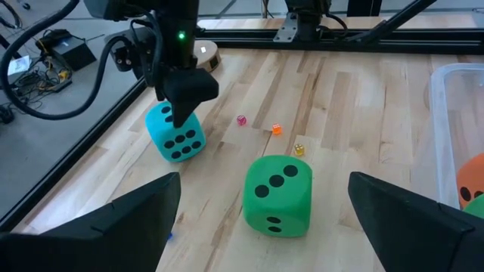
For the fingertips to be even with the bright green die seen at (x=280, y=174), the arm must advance sixteen centimetres.
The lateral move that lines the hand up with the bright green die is three centimetres right.
